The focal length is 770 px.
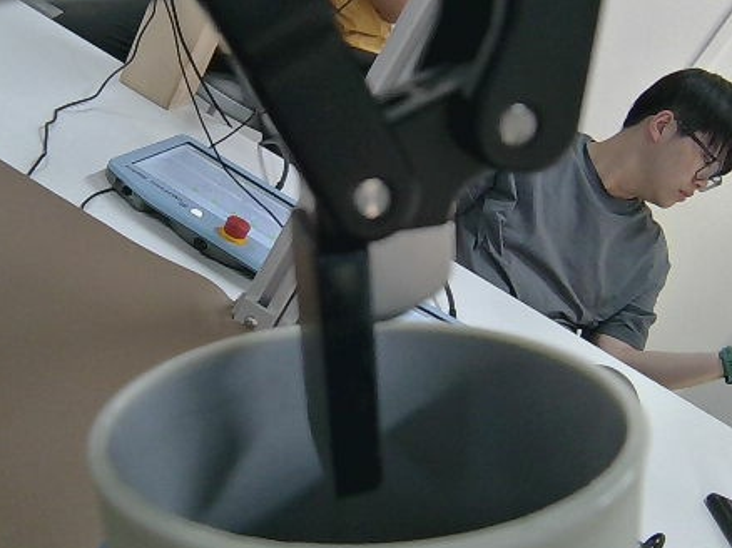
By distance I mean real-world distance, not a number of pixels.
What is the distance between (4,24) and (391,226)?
1242mm

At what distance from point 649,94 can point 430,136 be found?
142.8 cm

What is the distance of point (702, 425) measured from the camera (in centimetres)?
123.6

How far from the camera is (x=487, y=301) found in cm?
120.5

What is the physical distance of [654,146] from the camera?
4.714ft

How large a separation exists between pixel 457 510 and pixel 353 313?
2.53 inches

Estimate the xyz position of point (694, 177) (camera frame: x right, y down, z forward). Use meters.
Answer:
(0.587, -0.173, 1.432)

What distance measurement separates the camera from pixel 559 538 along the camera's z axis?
99mm

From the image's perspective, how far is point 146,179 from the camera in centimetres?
88.6

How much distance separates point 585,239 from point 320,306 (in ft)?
4.82

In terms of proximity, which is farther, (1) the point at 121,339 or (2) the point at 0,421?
(1) the point at 121,339

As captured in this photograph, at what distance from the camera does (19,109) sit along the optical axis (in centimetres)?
93.8

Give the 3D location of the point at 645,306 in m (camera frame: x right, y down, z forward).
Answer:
(0.549, 0.064, 1.571)

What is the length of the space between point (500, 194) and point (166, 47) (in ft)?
2.25

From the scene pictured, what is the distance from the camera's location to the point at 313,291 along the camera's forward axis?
114 mm

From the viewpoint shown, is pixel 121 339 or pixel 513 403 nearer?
pixel 513 403

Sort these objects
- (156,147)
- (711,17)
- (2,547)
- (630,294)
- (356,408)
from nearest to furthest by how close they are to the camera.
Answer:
1. (356,408)
2. (2,547)
3. (156,147)
4. (630,294)
5. (711,17)

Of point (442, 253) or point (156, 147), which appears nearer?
point (442, 253)

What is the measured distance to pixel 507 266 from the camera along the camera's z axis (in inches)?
57.75

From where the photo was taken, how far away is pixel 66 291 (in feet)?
1.68

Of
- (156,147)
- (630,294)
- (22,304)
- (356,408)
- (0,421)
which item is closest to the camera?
(356,408)

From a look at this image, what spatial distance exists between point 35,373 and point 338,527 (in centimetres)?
32.9

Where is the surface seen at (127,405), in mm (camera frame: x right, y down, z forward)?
(-40, 22, 127)
